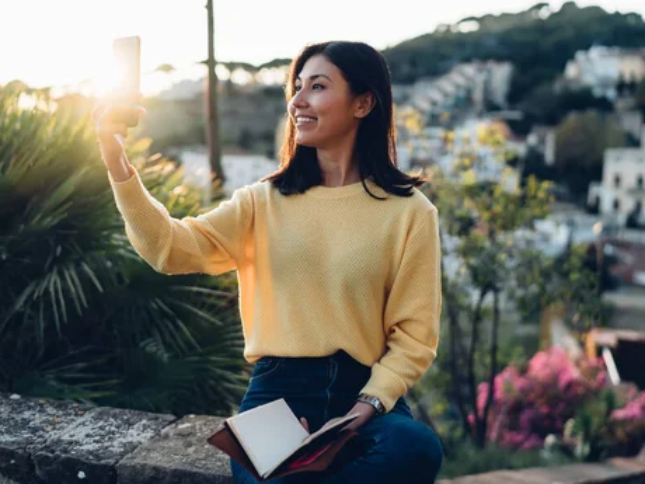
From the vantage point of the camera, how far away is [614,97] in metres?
79.8

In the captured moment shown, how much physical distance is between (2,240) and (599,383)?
16.6 ft

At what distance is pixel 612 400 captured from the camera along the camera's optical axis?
599 centimetres

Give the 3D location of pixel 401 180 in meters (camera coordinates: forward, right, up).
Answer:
(2.29, 0.22, 0.17)

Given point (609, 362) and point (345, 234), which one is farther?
point (609, 362)

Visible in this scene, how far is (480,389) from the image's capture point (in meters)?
7.28

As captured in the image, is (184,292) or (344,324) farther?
(184,292)

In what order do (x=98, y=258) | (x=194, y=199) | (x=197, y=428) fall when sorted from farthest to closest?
(x=194, y=199), (x=98, y=258), (x=197, y=428)

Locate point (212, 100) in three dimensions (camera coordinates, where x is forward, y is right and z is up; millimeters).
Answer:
(6823, -891, 1147)

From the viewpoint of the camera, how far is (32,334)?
3.37 meters

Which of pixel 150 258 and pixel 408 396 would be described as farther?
pixel 408 396

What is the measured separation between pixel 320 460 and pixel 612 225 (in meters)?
47.7

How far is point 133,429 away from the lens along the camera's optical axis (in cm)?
247

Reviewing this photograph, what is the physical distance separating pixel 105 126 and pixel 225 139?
67.5m

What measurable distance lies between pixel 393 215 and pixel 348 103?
33 centimetres

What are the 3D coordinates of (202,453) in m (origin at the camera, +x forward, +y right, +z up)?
(2.27, -0.32, -0.57)

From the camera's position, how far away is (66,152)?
3.70m

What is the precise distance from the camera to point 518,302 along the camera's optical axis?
6.26 m

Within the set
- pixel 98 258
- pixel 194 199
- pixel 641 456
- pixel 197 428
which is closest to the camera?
pixel 197 428

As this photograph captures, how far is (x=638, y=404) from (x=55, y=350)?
433 cm

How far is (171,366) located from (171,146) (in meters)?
49.1

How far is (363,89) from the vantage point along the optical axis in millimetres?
2275

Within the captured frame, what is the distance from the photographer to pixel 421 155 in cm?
791
